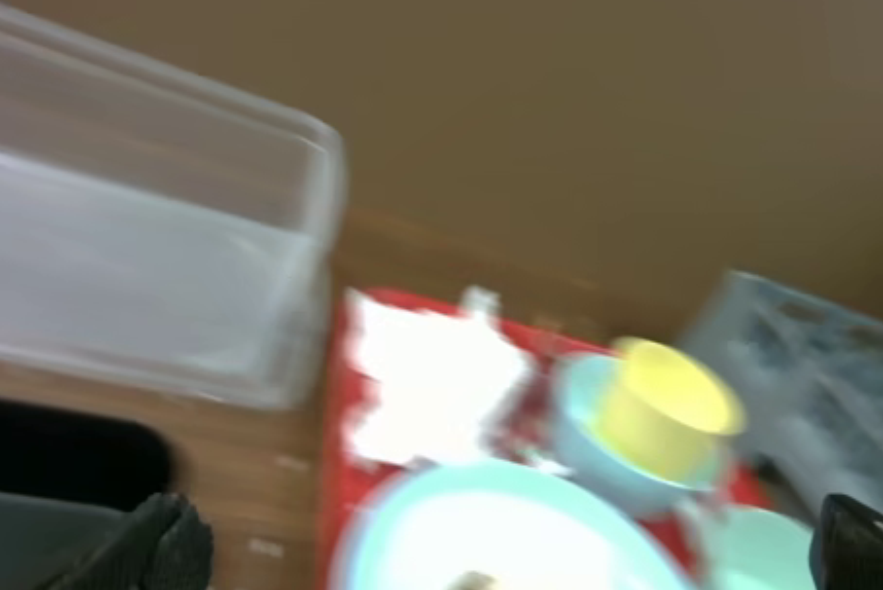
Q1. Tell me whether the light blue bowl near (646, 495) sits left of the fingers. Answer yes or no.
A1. no

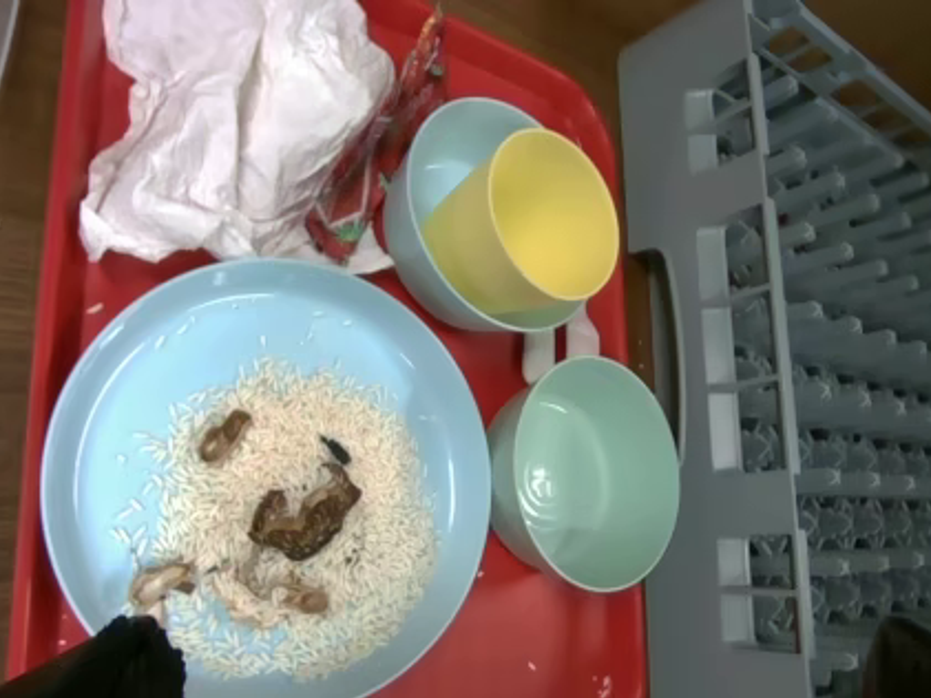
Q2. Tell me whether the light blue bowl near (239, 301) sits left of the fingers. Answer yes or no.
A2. yes

